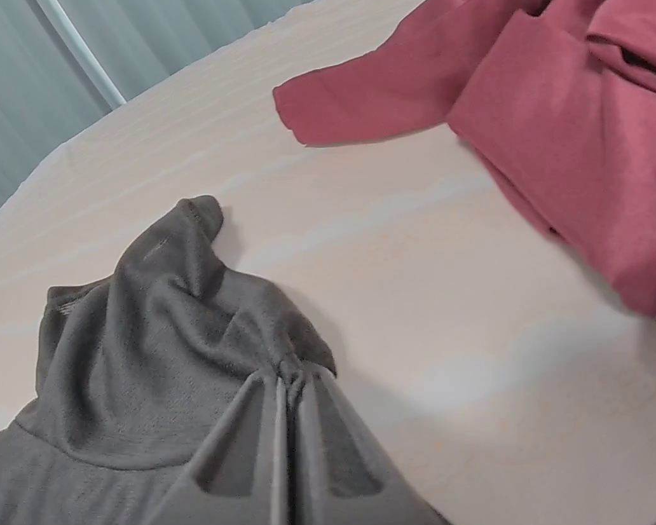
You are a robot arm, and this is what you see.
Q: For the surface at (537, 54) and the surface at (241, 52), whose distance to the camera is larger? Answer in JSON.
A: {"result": "surface at (241, 52)"}
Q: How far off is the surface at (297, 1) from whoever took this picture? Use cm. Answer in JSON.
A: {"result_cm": 95.4}
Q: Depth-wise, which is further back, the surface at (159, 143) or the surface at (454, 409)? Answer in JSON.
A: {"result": "surface at (159, 143)"}
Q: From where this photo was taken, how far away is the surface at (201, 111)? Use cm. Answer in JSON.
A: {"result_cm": 37.5}
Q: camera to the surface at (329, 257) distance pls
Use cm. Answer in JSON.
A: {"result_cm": 13.9}
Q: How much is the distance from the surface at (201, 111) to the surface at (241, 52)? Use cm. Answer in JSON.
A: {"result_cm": 30.6}
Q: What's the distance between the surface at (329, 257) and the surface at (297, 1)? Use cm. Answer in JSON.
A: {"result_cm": 124.0}
